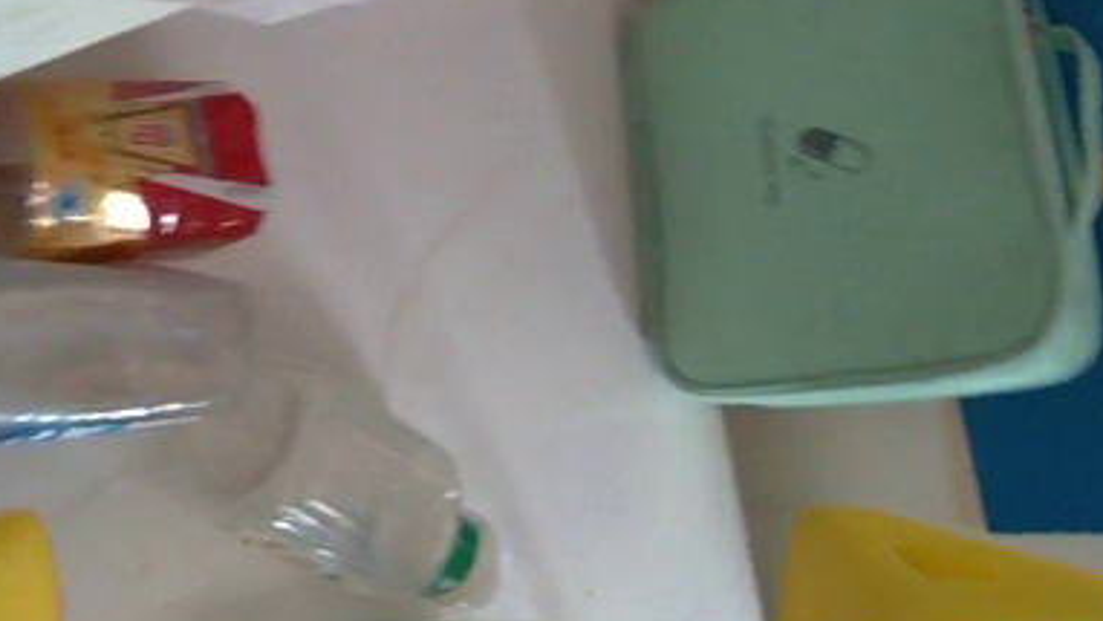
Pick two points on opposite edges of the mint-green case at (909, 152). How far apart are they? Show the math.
True size: about 24.5 cm
Opposite edges: (636, 176), (1102, 136)
Size in the image = sqrt((1102 - 636)^2 + (176 - 136)^2) = 468 px
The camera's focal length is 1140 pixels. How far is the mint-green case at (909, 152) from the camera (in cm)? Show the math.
Depth = focal length * true size / size in the image = 1140 * 24.5 / 468 = 59.7 cm
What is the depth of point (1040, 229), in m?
0.538
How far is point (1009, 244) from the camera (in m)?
0.547
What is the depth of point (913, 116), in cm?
58.9
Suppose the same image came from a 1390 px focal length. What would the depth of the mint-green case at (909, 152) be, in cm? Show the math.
Depth = focal length * true size / size in the image = 1390 * 24.5 / 468 = 72.8 cm
